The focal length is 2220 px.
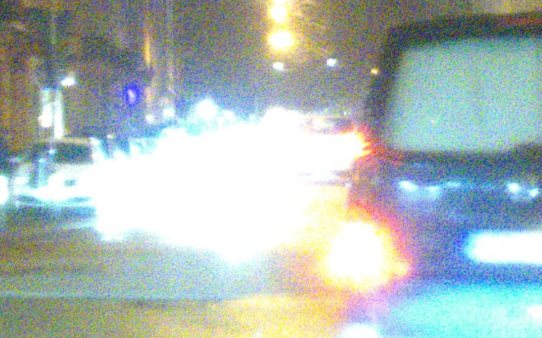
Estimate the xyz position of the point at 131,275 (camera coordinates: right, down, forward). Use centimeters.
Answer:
(-124, 95, 1974)

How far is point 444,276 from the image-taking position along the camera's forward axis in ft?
30.8

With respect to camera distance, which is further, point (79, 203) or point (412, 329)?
point (79, 203)

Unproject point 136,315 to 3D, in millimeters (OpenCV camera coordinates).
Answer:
(-976, 1066, 16184)

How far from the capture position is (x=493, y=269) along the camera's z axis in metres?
9.35

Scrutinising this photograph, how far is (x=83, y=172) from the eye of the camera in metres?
37.7

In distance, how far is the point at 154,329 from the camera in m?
15.3

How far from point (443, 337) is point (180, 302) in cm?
860

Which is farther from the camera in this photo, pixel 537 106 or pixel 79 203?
pixel 79 203

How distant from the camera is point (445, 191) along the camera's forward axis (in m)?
9.33

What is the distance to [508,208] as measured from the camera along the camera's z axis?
928cm

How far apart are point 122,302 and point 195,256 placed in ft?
11.7

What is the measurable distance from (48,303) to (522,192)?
9.20 m

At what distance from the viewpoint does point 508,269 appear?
9298 millimetres

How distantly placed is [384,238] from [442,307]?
15.7 inches

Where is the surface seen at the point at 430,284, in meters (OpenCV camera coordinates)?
(0.67, 0.48, 9.37)

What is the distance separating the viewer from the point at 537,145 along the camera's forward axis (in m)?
9.37

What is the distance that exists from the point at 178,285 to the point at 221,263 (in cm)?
215

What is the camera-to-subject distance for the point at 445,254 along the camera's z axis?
30.6ft

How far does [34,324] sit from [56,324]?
0.71ft
